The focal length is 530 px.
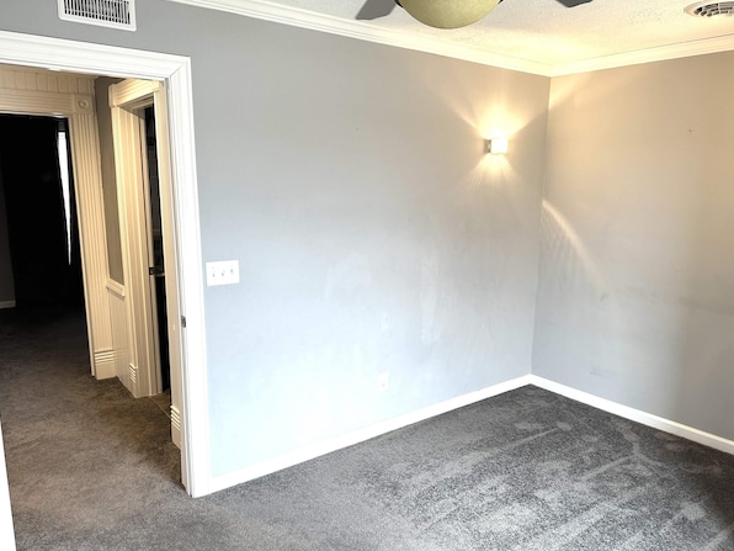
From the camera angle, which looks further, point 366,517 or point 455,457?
point 455,457

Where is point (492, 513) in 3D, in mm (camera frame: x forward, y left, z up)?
(2595, -616, -1170)

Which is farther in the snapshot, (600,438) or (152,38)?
(600,438)

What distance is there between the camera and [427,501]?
2.69 meters

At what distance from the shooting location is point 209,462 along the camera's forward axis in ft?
9.00

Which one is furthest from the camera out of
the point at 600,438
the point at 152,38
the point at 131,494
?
the point at 600,438

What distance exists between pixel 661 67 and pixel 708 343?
1735 mm

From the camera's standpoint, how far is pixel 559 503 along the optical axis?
105 inches

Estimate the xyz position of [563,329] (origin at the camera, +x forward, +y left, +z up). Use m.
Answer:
(4.05, -1.51, -0.42)

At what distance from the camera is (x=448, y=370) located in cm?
375

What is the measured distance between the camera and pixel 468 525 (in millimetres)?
2499

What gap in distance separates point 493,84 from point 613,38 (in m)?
0.77

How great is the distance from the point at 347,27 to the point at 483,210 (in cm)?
154

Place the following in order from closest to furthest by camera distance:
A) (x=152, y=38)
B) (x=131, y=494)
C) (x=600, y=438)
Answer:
(x=152, y=38) < (x=131, y=494) < (x=600, y=438)

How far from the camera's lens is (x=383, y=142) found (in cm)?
310

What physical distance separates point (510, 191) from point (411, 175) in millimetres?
964

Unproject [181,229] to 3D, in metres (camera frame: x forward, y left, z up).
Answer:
(2.49, 0.86, 0.21)

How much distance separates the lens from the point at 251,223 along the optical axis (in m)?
2.68

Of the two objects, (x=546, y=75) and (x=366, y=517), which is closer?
(x=366, y=517)

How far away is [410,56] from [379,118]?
1.41 feet

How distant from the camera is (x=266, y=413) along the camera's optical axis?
9.53 feet

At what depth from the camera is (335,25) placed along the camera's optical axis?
2.76m

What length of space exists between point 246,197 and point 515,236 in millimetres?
2156
